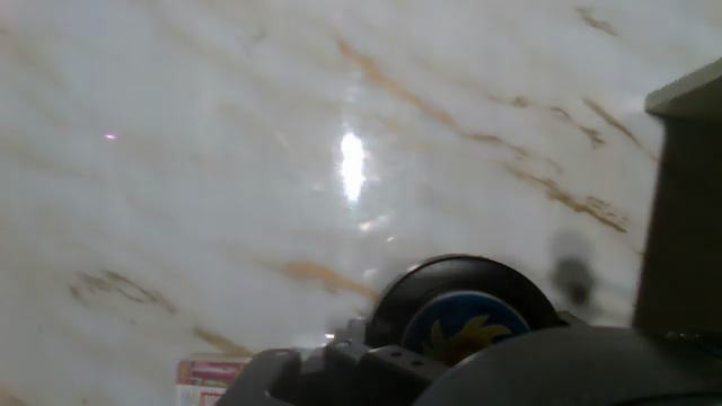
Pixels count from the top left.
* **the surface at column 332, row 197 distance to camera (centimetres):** 35
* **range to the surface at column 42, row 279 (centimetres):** 35
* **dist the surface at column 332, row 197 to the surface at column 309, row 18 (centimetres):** 12
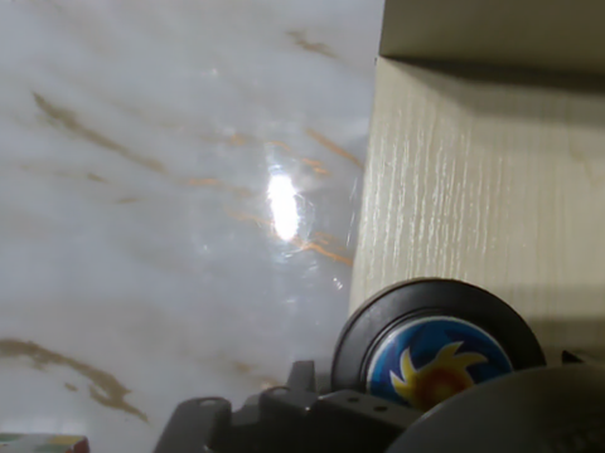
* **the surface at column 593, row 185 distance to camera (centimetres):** 22
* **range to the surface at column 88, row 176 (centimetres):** 37
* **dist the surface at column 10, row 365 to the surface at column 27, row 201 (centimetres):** 10
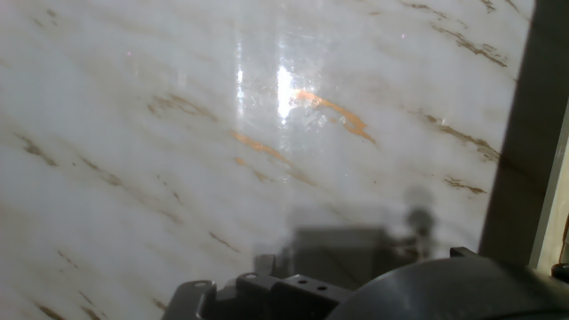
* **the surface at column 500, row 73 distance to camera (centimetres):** 42
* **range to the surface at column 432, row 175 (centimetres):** 43
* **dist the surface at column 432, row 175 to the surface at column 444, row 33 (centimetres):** 15
